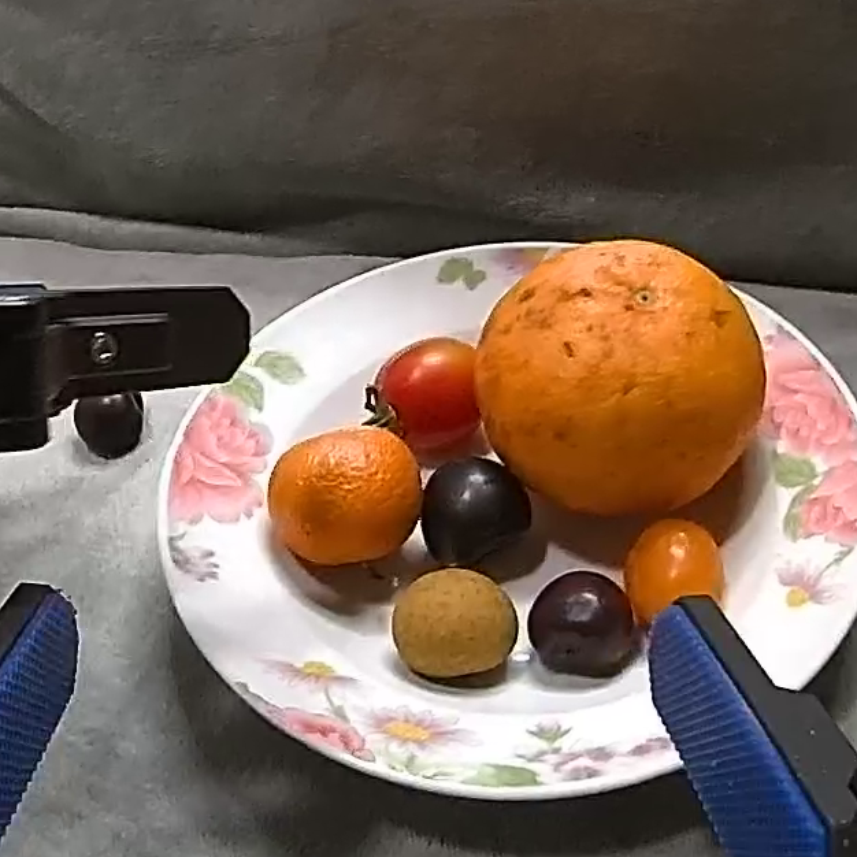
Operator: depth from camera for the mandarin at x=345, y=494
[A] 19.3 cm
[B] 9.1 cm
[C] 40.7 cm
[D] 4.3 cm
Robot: A
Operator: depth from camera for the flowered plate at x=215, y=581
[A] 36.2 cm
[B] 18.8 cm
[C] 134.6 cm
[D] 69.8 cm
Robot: B
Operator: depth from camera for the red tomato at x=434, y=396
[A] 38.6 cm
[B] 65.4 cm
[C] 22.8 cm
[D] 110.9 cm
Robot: C
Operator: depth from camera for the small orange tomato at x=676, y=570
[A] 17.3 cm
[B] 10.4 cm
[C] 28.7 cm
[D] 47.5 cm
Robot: A
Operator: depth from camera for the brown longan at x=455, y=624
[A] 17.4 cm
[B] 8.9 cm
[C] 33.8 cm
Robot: A
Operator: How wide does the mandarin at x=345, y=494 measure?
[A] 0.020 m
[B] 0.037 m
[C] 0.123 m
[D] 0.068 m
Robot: B
